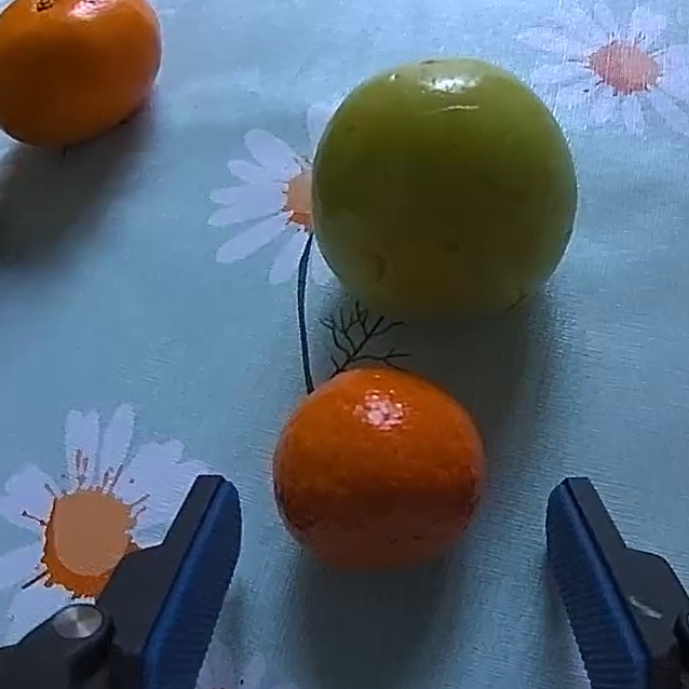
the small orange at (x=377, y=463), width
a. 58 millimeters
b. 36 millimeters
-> b. 36 millimeters
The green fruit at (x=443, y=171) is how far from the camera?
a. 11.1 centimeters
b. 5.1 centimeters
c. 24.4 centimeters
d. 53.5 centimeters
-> a. 11.1 centimeters
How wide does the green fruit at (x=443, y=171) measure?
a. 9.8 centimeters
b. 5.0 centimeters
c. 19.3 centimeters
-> b. 5.0 centimeters
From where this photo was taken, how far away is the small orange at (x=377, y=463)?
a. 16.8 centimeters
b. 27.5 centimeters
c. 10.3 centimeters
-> c. 10.3 centimeters
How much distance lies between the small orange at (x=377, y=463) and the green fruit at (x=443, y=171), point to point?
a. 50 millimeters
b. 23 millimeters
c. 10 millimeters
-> a. 50 millimeters
